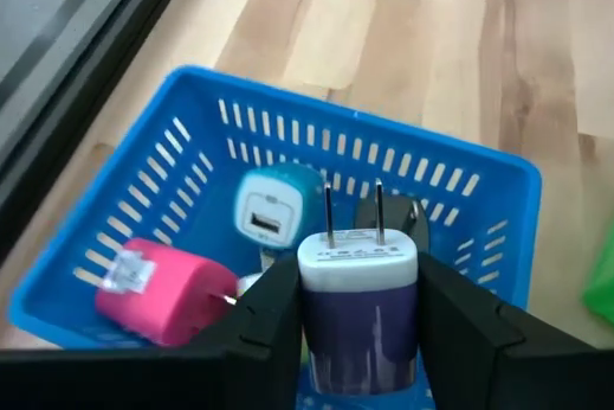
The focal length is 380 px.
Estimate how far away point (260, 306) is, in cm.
7.2
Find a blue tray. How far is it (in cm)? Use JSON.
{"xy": [220, 126], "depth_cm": 18.0}
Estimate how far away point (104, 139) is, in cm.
21.3
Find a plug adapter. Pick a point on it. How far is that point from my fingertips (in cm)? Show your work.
Where the fingertips would meet: at (360, 267), depth: about 11.0 cm
Plug adapter: at (357, 262), depth: about 8.2 cm
Ahead = object depth - fingertip depth = 8.2 - 11.0 = -2.8 cm
Right of the fingertips: about -0.3 cm
Down from the fingertips: about -0.6 cm
Straight-line distance = sqrt(ahead^2 + right^2 + down^2) = sqrt((-2.8)^2 + (-0.3)^2 + (-0.6)^2) = 2.9 cm
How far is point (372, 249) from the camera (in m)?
0.088
